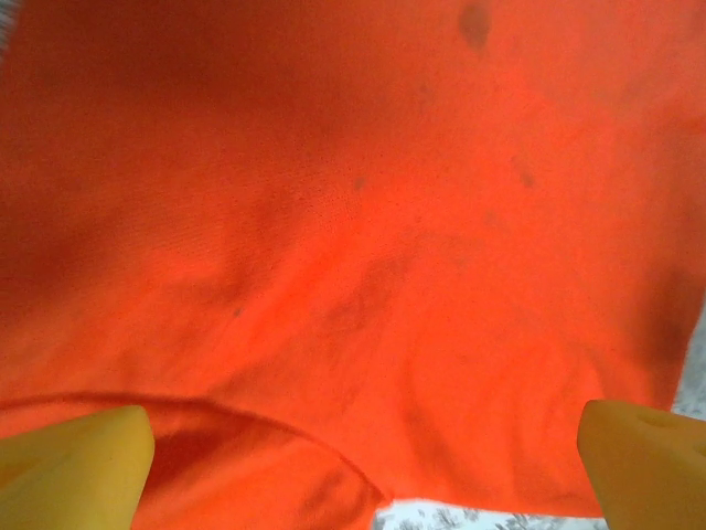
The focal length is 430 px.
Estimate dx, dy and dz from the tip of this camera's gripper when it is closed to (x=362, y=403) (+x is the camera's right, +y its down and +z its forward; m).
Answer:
(0.001, 0.031, 0.110)

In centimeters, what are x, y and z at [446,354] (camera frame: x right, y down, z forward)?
(4.8, 4.8, 23.0)

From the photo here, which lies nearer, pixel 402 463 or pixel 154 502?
pixel 154 502

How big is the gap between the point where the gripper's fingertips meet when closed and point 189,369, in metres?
0.087

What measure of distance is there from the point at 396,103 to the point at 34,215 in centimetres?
14.2

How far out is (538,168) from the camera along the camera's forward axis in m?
0.257

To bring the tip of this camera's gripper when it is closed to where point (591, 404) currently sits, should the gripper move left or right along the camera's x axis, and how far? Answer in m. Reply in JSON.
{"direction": "right", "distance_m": 0.048}

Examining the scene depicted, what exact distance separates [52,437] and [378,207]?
0.145 meters

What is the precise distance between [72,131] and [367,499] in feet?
0.640

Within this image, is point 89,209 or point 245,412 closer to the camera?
point 89,209

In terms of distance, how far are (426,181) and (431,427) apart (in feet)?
0.425

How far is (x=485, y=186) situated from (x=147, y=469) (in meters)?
0.200

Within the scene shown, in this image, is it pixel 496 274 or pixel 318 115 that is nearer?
pixel 318 115

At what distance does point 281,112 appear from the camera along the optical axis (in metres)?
0.160

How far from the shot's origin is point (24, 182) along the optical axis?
121mm

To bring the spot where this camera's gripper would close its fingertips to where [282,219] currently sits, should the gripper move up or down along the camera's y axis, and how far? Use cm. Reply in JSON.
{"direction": "up", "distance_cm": 5.2}

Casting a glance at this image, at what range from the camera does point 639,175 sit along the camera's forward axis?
1.090ft

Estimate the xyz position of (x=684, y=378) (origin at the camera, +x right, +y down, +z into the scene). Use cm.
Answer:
(34.6, 11.9, 44.9)

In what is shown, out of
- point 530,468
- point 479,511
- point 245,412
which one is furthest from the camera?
point 530,468

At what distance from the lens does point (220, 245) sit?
155mm

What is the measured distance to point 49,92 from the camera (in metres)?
0.122

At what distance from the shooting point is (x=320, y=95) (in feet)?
0.552

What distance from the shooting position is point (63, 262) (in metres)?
0.130

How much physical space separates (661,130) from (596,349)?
18.5 centimetres

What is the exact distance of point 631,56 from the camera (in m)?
0.302

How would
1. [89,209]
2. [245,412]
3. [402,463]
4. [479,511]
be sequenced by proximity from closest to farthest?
[89,209], [245,412], [402,463], [479,511]

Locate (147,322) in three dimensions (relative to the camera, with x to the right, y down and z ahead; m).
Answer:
(-0.071, 0.019, 0.145)
